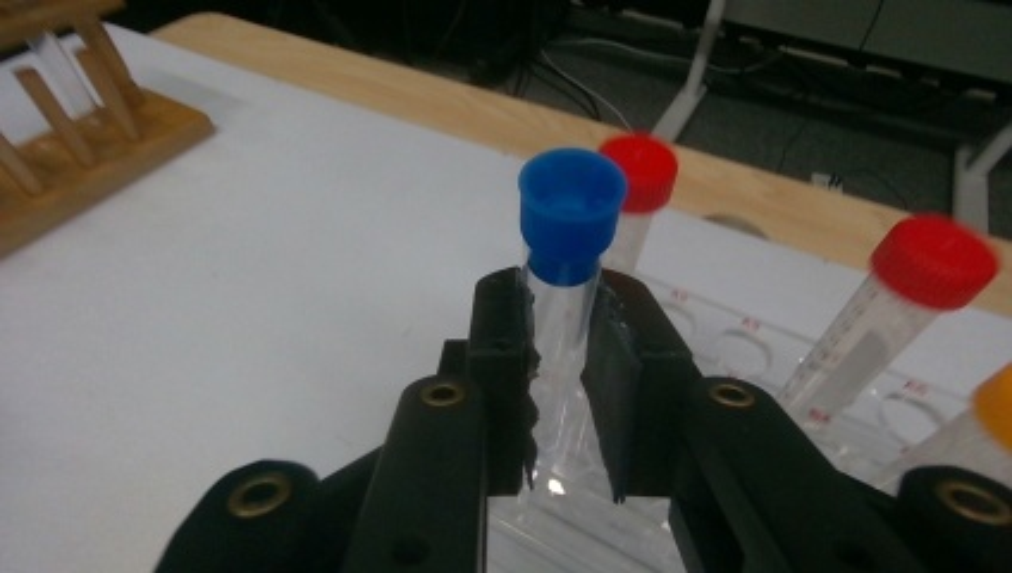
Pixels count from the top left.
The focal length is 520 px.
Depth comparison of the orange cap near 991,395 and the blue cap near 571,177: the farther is the orange cap.
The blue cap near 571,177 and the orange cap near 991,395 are 4 in apart.
